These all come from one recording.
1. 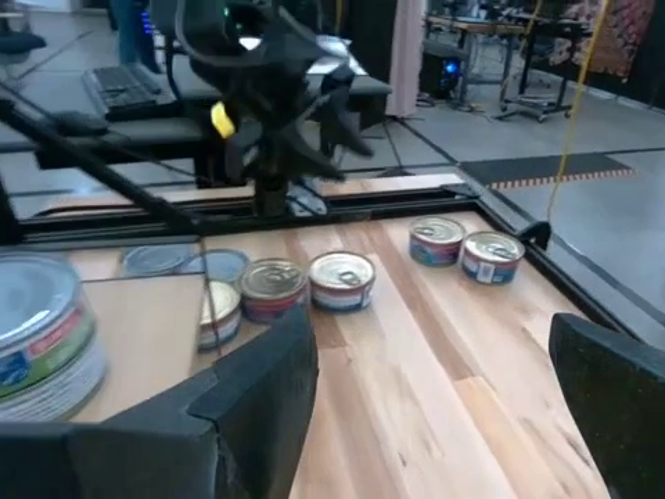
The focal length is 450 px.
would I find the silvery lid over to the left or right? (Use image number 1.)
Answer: Left.
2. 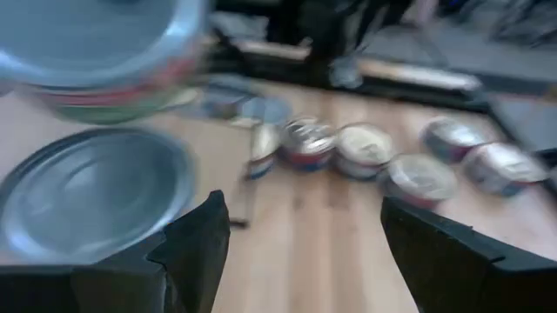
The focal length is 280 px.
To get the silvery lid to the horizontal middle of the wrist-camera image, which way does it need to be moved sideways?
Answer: Left.
